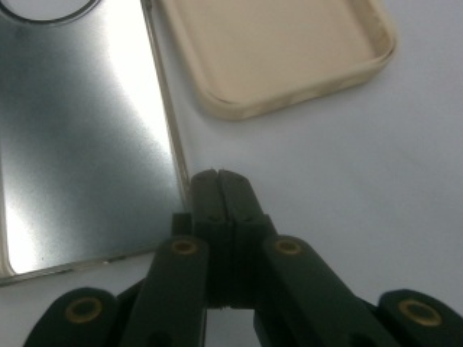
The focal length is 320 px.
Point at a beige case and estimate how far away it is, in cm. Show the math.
Position in the image: (279, 51)
Opposite edges: (183, 60), (388, 60)
Span in the image = 388 - 183 = 205 px
Actual span ~ 7.9 cm
Depth = focal length * actual span / span in the image = 320 * 7.9 / 205 = 12.3 cm
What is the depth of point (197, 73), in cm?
12.4
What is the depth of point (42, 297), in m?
0.112
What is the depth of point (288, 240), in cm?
6.9
